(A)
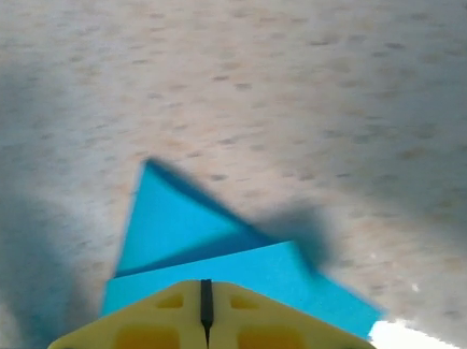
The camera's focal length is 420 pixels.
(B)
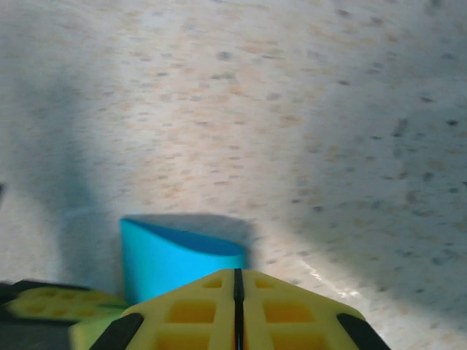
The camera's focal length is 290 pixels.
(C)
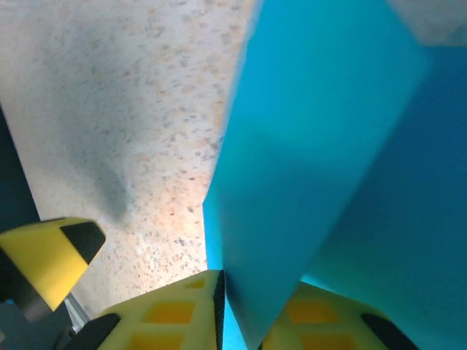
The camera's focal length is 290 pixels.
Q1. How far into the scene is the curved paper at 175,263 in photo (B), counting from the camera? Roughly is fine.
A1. The depth is 14 centimetres.

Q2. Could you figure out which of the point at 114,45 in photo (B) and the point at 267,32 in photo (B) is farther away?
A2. That would be the point at 114,45 in photo (B).

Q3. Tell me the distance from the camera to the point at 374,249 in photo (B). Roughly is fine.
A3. 9 centimetres.

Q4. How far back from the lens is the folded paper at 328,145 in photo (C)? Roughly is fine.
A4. The camera is 6 centimetres from the folded paper at 328,145 in photo (C).

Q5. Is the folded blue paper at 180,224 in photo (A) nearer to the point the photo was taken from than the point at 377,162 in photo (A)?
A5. No.

